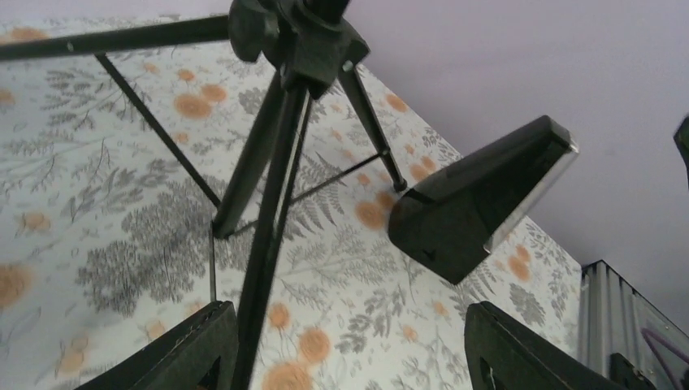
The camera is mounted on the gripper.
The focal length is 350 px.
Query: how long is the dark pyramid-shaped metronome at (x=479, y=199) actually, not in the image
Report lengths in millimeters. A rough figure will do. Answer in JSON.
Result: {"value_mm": 204}
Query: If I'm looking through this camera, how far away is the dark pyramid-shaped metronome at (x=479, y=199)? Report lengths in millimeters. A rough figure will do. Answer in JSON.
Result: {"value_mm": 354}
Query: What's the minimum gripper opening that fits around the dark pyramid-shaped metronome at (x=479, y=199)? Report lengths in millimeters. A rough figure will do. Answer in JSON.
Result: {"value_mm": 91}
